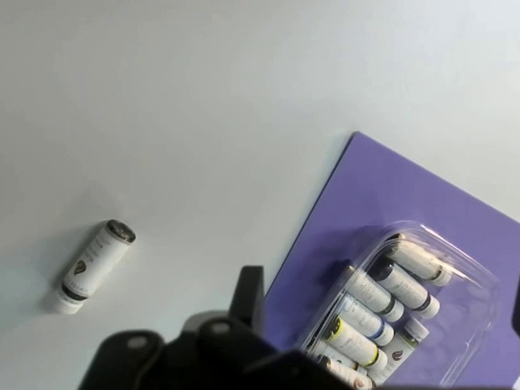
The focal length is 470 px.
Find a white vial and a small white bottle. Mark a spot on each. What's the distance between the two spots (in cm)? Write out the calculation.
White vial: pixel (109, 245), depth ≈ 34.6 cm
Small white bottle: pixel (405, 341), depth ≈ 45.4 cm
Offset across the image ≈ 25.9 cm
Depth offset = 45.4 - 34.6 = 10.8 cm
Distance = sqrt(offset across the image^2 + depth offset^2) = sqrt(25.9^2 + 10.8^2) = 28.1 cm
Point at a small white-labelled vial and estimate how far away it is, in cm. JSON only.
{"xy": [374, 296], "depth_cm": 42.4}
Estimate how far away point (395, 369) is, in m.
0.463
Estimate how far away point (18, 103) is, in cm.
32.3
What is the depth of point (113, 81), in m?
0.334
